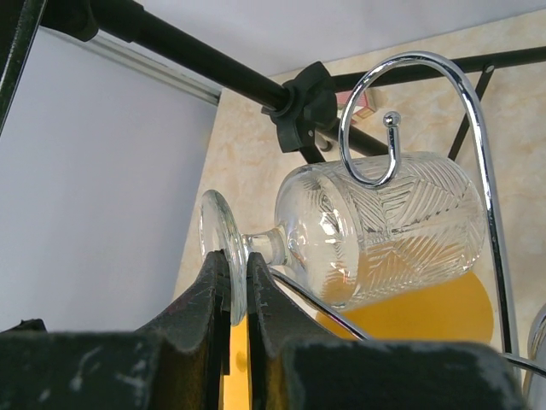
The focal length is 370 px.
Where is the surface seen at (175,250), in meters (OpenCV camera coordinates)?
(-0.253, 0.117, 0.936)

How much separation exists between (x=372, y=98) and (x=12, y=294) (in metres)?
0.77

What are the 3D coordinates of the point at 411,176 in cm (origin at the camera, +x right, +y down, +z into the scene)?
(5.7, -1.2, 15.6)

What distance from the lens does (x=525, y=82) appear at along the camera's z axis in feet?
1.36

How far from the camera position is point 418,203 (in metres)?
0.15

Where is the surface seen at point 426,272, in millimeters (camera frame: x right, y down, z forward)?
(61, 27, 151)

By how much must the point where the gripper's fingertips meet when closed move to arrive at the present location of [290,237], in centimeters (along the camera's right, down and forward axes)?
(2.1, -0.8, 0.4)

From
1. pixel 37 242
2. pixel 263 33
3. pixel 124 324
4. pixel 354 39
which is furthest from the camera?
pixel 124 324

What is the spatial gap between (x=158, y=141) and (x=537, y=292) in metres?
0.77

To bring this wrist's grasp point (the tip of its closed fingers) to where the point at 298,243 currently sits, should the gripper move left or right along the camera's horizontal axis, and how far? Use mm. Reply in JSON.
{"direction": "right", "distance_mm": 23}

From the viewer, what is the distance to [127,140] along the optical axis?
827 mm

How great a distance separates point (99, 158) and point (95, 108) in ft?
0.35

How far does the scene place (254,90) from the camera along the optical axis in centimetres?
25.8

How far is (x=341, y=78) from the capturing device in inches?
11.02

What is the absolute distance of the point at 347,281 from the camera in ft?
0.47

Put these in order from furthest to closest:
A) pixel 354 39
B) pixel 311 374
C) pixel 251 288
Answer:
1. pixel 354 39
2. pixel 251 288
3. pixel 311 374

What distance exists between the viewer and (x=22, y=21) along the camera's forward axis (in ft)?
0.47

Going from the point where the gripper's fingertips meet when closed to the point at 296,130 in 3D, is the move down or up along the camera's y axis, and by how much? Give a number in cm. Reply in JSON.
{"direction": "up", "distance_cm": 7.6}

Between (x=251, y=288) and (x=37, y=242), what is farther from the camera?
(x=37, y=242)

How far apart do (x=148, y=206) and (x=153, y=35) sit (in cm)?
72.0

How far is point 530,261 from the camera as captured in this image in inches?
14.95

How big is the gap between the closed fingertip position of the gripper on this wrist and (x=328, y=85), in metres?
0.17

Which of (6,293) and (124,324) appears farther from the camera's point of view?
(124,324)

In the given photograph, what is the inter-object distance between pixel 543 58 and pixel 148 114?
0.75m

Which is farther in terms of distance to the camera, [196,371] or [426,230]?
[426,230]

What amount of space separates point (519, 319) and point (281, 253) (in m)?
0.34

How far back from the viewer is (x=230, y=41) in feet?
2.17
